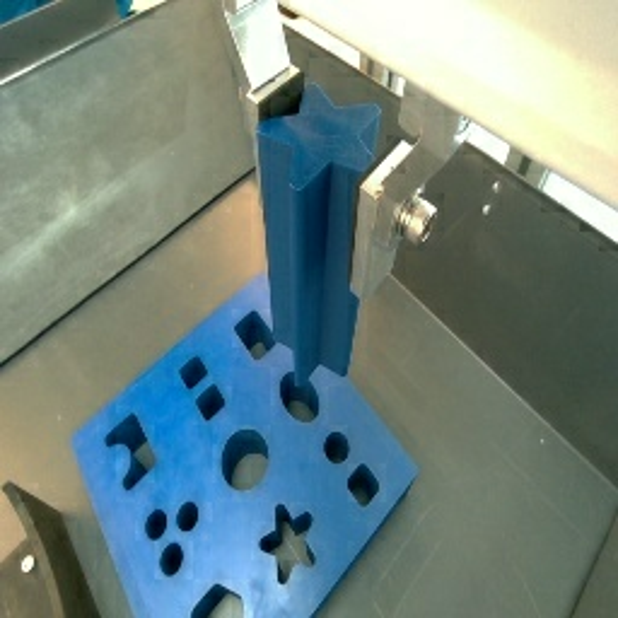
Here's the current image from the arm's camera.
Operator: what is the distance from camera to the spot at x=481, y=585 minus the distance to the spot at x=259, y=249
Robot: -187 mm.
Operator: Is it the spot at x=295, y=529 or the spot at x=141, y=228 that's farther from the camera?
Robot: The spot at x=141, y=228.
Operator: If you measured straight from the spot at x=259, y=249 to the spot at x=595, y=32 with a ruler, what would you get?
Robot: 470 mm.
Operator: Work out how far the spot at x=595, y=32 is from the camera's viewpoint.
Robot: 62 mm.
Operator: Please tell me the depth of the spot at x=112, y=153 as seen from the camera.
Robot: 489 mm.
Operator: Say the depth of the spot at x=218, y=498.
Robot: 326 mm.
